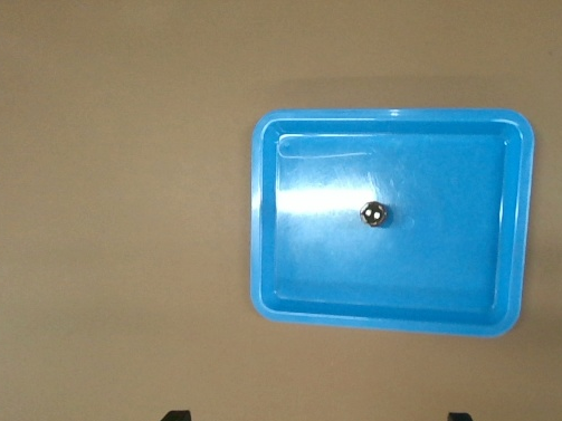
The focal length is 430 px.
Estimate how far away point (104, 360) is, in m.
0.635
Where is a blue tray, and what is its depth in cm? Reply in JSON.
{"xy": [438, 268], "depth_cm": 54.6}
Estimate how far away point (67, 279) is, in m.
0.629
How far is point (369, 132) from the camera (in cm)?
53.5
